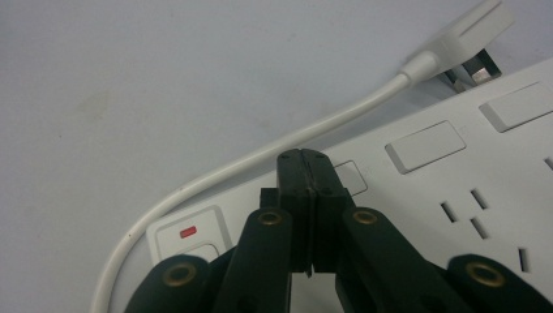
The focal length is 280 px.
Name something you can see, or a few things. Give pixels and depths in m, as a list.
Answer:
- rocker switch (355, 178): 0.115 m
- power strip (457, 170): 0.111 m
- plug (467, 33): 0.123 m

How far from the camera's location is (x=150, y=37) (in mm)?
193

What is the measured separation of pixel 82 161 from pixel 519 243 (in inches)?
8.27

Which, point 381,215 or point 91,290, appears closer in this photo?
point 381,215

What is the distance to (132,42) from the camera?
0.635ft

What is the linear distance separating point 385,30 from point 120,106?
0.169 m

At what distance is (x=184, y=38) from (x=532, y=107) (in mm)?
192

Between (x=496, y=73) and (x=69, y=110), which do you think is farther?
(x=69, y=110)

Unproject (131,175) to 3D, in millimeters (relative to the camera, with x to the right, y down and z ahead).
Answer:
(-80, 11, 156)

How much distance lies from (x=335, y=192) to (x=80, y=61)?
204 mm

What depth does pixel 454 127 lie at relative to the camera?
0.118 m

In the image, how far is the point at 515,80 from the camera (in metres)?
0.122

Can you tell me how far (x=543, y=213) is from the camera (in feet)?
0.335

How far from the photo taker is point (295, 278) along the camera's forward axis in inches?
4.05

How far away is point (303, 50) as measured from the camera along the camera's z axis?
17.3 centimetres

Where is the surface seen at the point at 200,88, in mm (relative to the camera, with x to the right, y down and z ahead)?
(-46, -41, 172)

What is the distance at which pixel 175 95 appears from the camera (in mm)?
172

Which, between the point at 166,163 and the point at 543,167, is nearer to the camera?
the point at 543,167
